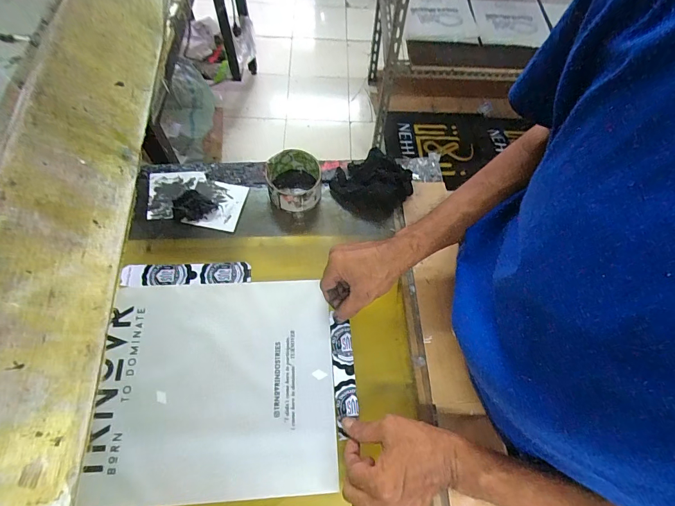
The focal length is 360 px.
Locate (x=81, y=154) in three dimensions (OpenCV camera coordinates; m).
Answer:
(-0.087, -0.034, 0.124)

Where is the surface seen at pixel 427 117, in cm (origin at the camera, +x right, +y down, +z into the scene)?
(41.4, -62.3, 167.5)

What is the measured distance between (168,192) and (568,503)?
587 millimetres

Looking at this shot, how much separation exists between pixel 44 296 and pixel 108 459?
397 millimetres

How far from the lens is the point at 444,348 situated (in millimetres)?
471

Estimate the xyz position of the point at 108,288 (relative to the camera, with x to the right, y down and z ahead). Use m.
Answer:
(-0.074, 0.011, 0.117)

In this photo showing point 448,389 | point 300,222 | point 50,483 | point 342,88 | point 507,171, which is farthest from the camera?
point 342,88

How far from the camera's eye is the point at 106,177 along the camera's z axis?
5.05 inches

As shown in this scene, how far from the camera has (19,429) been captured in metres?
0.09

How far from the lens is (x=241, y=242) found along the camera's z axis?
1.861 ft

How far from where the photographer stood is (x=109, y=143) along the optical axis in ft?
0.44

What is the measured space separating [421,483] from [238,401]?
220 mm

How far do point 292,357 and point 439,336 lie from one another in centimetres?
19.4

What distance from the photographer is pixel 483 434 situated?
16.99 inches

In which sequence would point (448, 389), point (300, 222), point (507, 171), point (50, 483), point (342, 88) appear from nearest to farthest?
point (50, 483)
point (507, 171)
point (448, 389)
point (300, 222)
point (342, 88)

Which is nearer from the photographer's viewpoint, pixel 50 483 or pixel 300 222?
pixel 50 483

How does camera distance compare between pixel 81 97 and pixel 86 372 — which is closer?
pixel 86 372

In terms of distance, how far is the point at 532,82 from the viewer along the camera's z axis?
332 mm

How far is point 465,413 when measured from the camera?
17.41 inches

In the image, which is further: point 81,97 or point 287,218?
point 287,218

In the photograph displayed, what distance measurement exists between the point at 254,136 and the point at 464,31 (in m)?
0.92

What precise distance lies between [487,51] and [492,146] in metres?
0.47

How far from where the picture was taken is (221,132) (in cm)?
151.6
